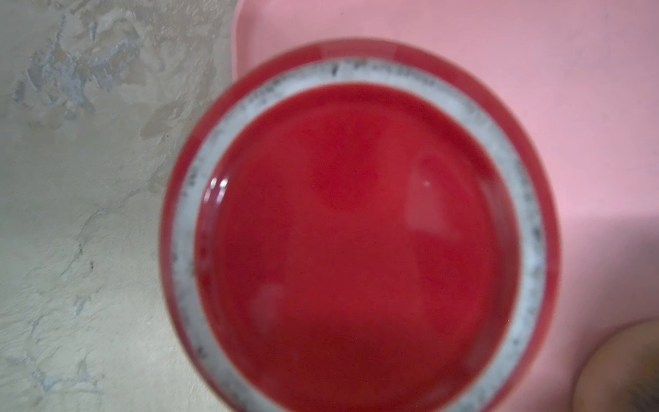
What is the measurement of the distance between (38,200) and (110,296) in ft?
0.217

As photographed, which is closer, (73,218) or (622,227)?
(622,227)

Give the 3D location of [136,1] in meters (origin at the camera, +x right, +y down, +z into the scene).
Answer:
(-0.104, -0.104, 0.141)

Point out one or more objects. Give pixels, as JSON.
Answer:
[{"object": "red mug", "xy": [357, 253]}]

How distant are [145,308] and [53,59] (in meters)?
0.140

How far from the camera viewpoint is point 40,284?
153 millimetres

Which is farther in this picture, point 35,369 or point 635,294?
point 35,369

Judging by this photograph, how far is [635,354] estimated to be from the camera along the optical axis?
0.370ft

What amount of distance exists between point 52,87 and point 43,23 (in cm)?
3.4

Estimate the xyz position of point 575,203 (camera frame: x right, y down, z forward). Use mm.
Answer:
(117, -1, 129)

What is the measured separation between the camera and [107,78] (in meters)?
0.144

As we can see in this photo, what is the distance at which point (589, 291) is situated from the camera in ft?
0.428

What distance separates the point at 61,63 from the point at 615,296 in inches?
12.10

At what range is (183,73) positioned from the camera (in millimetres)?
141

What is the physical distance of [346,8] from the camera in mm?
131

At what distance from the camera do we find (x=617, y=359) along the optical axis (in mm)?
117

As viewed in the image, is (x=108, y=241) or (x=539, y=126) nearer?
(x=539, y=126)

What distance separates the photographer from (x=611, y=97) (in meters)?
0.125
